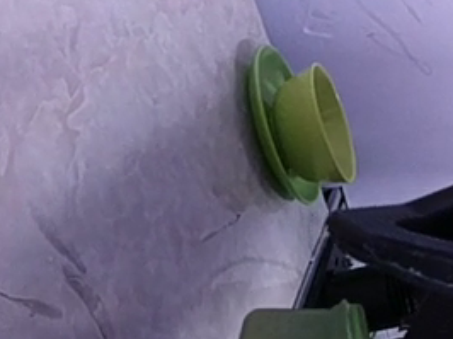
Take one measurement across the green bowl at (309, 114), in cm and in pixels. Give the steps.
Actual span ≈ 9.3 cm
Opposite edges: (297, 75), (326, 181)
Span in the image = √((326 - 297)² + (181 - 75)²) = 110 px
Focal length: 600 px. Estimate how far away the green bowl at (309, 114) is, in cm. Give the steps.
Distance = focal length × actual span / span in the image = 600 × 9.3 / 110 = 50.7 cm
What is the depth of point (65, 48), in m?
0.27
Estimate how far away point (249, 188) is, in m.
0.46
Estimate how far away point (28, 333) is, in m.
0.21
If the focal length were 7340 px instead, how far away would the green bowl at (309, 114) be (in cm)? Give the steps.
Distance = focal length × actual span / span in the image = 7340 × 9.3 / 110 = 620.6 cm
